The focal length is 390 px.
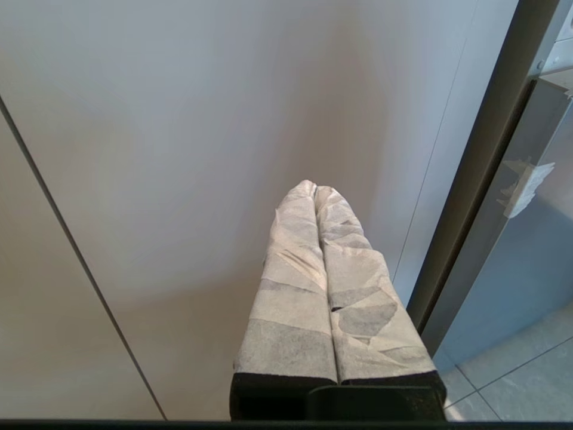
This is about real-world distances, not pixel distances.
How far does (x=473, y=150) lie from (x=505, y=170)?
0.181 feet

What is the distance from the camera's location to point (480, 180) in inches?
24.43

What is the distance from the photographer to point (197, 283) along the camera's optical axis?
0.506 m

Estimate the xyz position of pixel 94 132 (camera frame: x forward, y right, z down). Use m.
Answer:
(0.328, -0.163, -0.070)

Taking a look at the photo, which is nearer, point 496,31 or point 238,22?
point 238,22

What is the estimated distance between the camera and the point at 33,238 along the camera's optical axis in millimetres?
364

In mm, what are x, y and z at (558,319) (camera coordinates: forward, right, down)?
(1160, 803, 309)

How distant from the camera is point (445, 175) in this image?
1.992 feet

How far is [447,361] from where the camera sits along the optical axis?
96.4 cm

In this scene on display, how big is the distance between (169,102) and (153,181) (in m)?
0.082

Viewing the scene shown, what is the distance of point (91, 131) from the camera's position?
0.326 meters

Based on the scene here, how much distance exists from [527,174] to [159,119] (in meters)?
0.485

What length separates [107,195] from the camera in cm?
36.9

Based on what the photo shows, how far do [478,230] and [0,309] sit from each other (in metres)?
0.672

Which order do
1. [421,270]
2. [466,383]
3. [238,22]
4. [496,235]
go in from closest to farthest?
[238,22] → [496,235] → [421,270] → [466,383]

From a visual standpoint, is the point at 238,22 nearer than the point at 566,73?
Yes

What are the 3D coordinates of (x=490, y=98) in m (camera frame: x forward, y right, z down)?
(0.551, 0.283, -0.163)

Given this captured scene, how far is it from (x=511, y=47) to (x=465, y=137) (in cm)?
12.4

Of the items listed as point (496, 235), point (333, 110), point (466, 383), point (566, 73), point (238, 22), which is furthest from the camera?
point (466, 383)

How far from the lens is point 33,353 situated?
45.8 centimetres

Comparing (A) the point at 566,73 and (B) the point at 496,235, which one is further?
(B) the point at 496,235

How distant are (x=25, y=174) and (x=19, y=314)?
0.181 metres

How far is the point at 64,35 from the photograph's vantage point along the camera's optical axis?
10.88 inches
